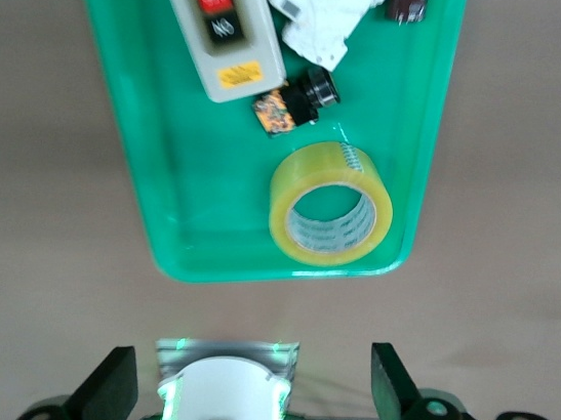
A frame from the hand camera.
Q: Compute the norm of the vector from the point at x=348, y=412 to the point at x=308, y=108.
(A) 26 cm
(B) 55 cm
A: B
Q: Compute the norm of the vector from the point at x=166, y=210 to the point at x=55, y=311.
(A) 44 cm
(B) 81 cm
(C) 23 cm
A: C
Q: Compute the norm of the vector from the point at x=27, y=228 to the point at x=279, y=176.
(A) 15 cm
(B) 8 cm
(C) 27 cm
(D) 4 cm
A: C
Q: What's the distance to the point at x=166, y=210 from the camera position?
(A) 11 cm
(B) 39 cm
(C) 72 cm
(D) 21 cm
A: B
